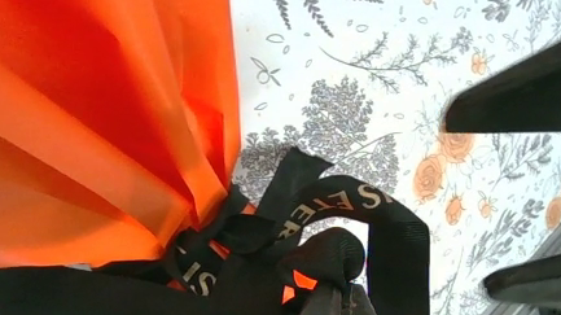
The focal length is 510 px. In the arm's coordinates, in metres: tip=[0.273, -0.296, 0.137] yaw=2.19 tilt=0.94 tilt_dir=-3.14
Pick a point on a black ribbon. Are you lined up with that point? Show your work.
Black ribbon: at (375, 219)
Where the gripper would land if lowered vertically: (265, 263)
Offset right in the image ~ 0.038 m
Offset up in the image ~ 0.014 m
Image right, in the arm's axes = (cos(yaw), sin(yaw)) = (cos(2.19), sin(2.19)) = (-0.580, 0.814)
Image up, in the arm's axes = (-sin(yaw), cos(yaw)) = (-0.814, -0.580)
Move = offset right * image right + offset up * image up = 0.038 * (-0.580, 0.814) + 0.014 * (-0.814, -0.580) = (-0.033, 0.023) m
Target = tip + move = (0.273, -0.296) + (-0.033, 0.023) = (0.240, -0.273) m
Distance to move = sqrt((-0.033)**2 + 0.023**2) = 0.040 m
Lined up (within 0.02 m)? 0.040 >= 0.02, so no
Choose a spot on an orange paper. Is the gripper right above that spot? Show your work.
Orange paper: at (70, 84)
Where the gripper would land if lowered vertically: (265, 263)
Offset right in the image ~ -0.057 m
Offset up in the image ~ 0.061 m
Image right, in the arm's axes = (cos(yaw), sin(yaw)) = (cos(2.19), sin(2.19)) = (-0.580, 0.814)
Image up, in the arm's axes = (-sin(yaw), cos(yaw)) = (-0.814, -0.580)
Move = offset right * image right + offset up * image up = -0.057 * (-0.580, 0.814) + 0.061 * (-0.814, -0.580) = (-0.017, -0.082) m
Target = tip + move = (0.273, -0.296) + (-0.017, -0.082) = (0.256, -0.378) m
Distance to move = sqrt((-0.017)**2 + (-0.082)**2) = 0.084 m
Lined up (within 0.02 m)? 0.084 >= 0.02, so no
